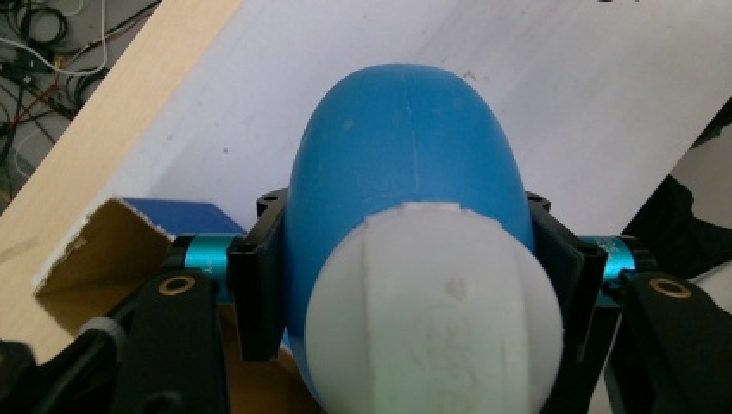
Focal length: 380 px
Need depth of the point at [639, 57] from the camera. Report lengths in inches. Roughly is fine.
It's 16 in away.

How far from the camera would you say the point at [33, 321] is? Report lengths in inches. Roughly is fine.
18 in or so.

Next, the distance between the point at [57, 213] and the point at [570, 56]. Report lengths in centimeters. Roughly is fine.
It comes to 64 cm.

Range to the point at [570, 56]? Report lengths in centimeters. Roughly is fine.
Maybe 42 cm.

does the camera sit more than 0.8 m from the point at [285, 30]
no

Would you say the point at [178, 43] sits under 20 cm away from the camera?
no

